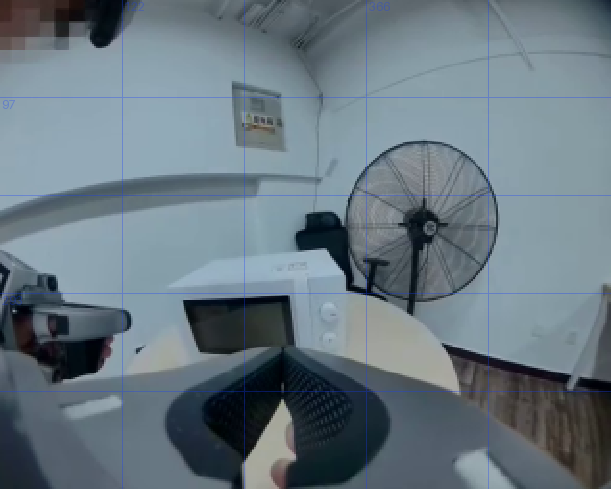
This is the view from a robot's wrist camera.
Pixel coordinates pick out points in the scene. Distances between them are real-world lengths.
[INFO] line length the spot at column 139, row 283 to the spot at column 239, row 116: 138 centimetres
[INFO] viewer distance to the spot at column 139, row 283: 88 centimetres
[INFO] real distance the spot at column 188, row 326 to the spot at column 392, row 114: 182 centimetres
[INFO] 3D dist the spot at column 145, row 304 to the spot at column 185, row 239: 52 centimetres
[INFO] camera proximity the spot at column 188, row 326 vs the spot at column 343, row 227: The spot at column 188, row 326
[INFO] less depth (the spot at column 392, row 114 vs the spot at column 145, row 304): The spot at column 145, row 304
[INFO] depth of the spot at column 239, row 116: 119 centimetres
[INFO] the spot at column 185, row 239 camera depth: 109 centimetres
